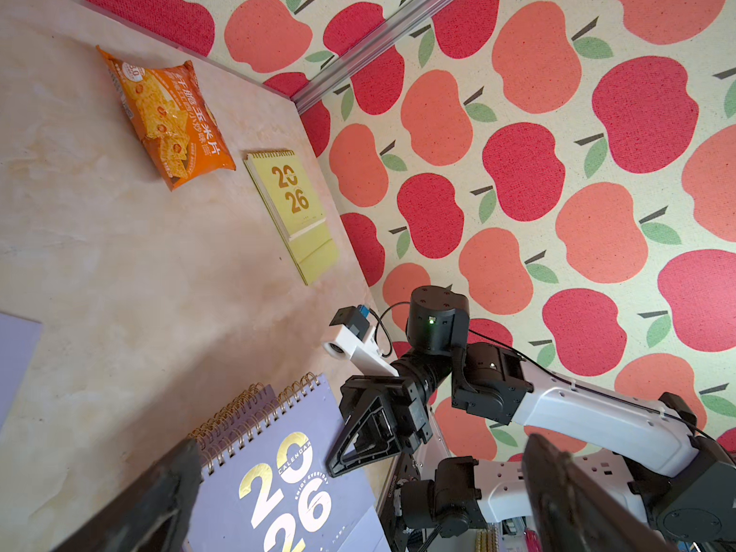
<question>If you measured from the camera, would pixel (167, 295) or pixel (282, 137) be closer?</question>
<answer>pixel (167, 295)</answer>
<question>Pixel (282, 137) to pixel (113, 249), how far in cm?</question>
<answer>41.6 cm</answer>
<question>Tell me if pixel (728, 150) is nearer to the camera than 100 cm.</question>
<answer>yes</answer>
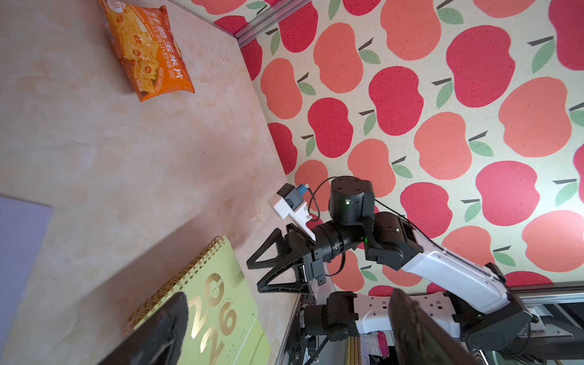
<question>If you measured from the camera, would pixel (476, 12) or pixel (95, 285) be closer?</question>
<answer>pixel (95, 285)</answer>
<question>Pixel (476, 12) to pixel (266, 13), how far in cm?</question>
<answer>56.1 cm</answer>
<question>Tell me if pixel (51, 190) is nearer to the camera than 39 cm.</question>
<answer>yes</answer>
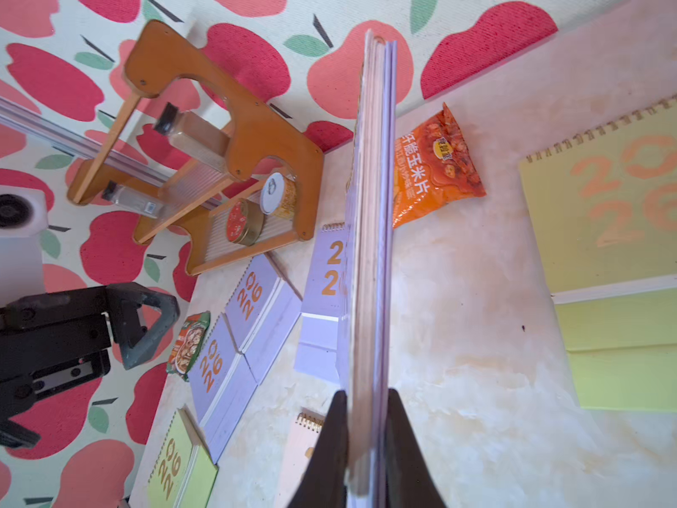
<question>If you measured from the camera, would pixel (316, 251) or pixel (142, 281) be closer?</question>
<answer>pixel (316, 251)</answer>
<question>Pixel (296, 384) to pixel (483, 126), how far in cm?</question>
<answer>42.1 cm</answer>
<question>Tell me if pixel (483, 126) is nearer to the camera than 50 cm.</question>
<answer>yes</answer>
